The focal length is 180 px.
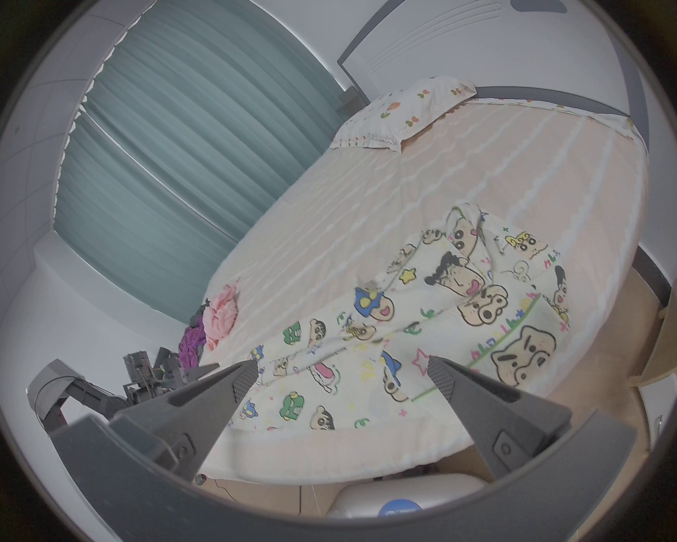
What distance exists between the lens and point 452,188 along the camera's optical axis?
263 mm

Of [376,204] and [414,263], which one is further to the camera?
[376,204]

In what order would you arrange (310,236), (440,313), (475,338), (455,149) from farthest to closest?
(310,236)
(455,149)
(440,313)
(475,338)

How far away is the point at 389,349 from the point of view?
0.17 meters

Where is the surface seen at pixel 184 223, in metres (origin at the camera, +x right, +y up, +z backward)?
(-1.477, 0.459, -1.396)

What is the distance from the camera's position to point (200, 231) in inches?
59.04

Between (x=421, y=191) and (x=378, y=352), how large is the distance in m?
0.29

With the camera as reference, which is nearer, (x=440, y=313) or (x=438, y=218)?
(x=440, y=313)

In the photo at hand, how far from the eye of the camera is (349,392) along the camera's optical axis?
0.628 feet

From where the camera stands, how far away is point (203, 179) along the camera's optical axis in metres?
1.25

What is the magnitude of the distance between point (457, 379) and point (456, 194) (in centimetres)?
28.8

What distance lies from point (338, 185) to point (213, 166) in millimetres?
1361

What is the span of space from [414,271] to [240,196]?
1.71 m

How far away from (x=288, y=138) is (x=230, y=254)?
1.10 m

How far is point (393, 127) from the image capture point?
42.8 cm

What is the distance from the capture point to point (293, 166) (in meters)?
1.43

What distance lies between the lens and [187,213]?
1.36 meters

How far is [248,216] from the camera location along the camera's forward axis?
5.170 feet

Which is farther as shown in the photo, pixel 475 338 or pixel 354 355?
pixel 354 355

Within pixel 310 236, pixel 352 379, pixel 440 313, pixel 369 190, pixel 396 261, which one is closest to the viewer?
pixel 440 313

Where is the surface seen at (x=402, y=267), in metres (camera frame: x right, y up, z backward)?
(0.082, 0.005, -0.224)

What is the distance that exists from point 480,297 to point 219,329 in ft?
2.23

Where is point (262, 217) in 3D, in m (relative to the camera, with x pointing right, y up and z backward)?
(-0.573, 0.403, -1.285)
